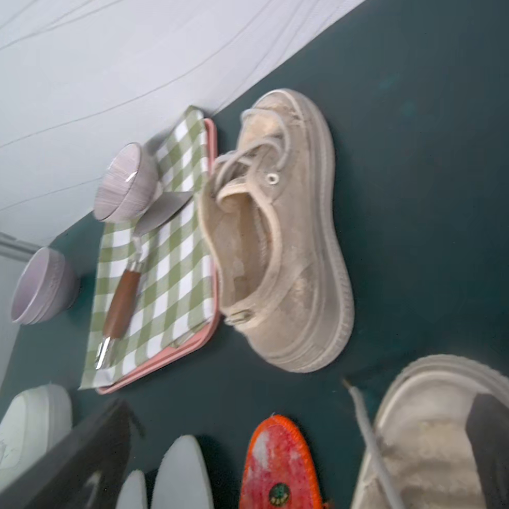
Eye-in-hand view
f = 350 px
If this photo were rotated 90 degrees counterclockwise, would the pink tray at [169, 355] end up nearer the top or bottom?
Bottom.

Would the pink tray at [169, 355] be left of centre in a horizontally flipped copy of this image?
No.

